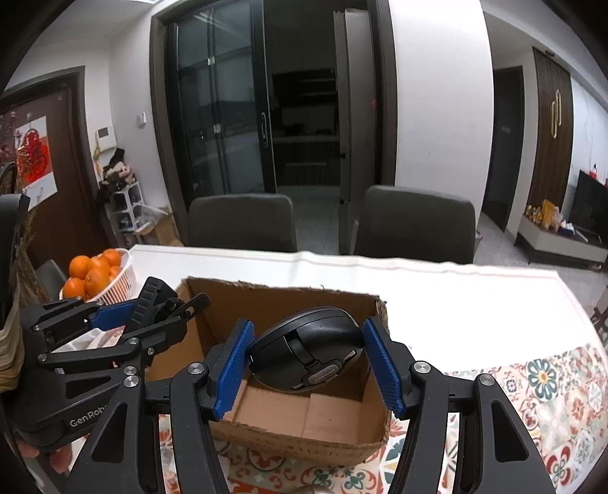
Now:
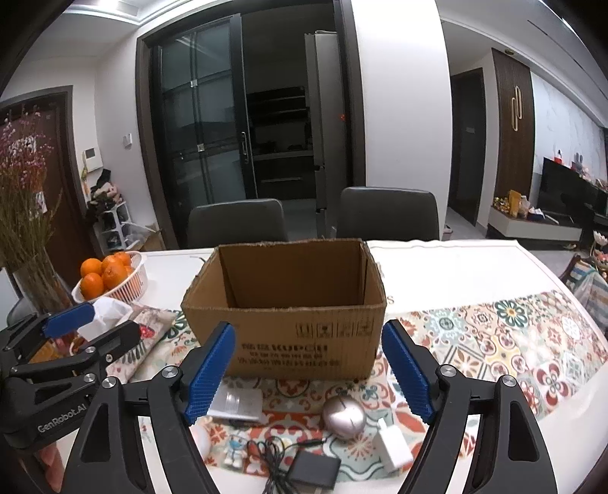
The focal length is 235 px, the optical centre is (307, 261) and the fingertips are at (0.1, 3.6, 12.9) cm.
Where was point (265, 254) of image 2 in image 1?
[245, 297]
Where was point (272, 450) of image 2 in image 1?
out of view
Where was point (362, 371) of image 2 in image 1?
[349, 462]
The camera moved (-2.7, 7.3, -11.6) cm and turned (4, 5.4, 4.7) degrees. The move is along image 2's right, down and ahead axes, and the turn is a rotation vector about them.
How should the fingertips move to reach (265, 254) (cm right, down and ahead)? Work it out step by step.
Match in image 1: (245, 297)
Lens distortion: small
Without the rotation = (245, 297) rotated by (-4, -5.4, -4.7) degrees = (224, 321)
Shift in y = 321 - 254 = 67 px
Pixels from centre = 321 - 261 = 60 px
Depth = (focal length * move down - pixels from centre * move ahead) / shift = (235 * 7.3 - 60 * (-11.6)) / 67 = (1715.5 - (-696)) / 67 = 2411.5 / 67 = 36.0 cm
Right of the camera = (x - centre x) * depth / focal length = (265 - 307) * 36.0 / 235 = -6.4 cm
Down from the camera = (y - centre y) * depth / focal length = (254 - 261) * 36.0 / 235 = -1.1 cm
From the fingertips = (right, down, depth) - fingertips = (-6.4, -1.1, 36.0) - (0.1, 3.6, 12.9) = (-6.5, -4.7, 23.1) cm
Between the fingers? no
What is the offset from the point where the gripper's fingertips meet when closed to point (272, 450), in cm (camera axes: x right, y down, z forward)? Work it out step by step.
Match in image 1: out of view, so can't triangulate
Depth by eye ≈ 20.1 cm
Right of the camera ≈ -4.0 cm
Down from the camera ≈ 21.5 cm
From the fingertips = (right, down, depth) - fingertips = (-4.0, 21.5, 20.1) - (0.1, 3.6, 12.9) = (-4.1, 17.9, 7.2) cm
Between the fingers? no
